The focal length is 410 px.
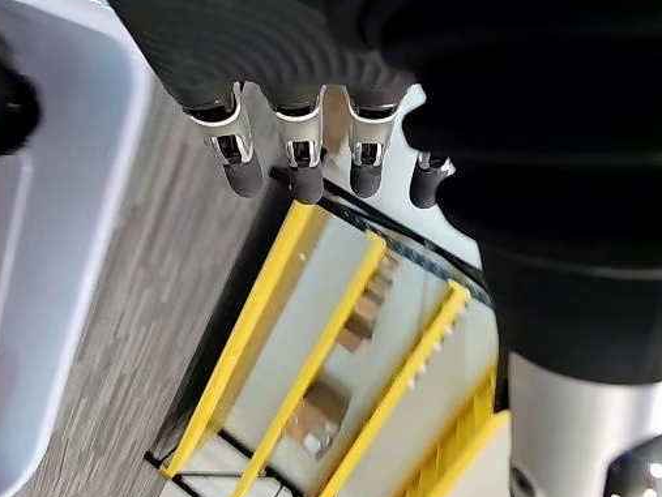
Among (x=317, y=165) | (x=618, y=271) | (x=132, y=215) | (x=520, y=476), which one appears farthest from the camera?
(x=132, y=215)

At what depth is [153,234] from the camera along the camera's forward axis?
35.33 inches

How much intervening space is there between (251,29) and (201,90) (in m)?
0.035

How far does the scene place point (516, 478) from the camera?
71mm

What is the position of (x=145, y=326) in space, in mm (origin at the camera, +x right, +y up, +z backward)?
(-479, -203, -1039)

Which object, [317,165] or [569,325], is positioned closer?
[569,325]

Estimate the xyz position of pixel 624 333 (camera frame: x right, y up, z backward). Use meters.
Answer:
(0.038, -0.011, -0.053)

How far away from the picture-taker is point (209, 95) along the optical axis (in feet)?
0.376

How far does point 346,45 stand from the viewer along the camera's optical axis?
0.072 meters

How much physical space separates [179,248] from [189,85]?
0.944 metres

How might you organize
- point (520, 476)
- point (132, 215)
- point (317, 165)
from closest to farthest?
1. point (520, 476)
2. point (317, 165)
3. point (132, 215)

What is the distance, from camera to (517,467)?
0.070 metres

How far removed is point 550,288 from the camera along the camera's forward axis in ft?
0.183

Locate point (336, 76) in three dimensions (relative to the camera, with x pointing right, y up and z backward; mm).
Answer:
(1, 36, -89)

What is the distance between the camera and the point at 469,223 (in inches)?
2.48

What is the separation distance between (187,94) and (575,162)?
9.5 centimetres

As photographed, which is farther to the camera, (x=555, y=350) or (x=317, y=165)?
(x=317, y=165)

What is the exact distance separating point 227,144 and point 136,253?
832 millimetres

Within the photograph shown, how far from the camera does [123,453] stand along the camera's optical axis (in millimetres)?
1322

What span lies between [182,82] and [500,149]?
7.7 cm

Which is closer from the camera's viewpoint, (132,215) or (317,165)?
(317,165)

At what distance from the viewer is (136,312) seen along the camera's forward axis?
38.65 inches
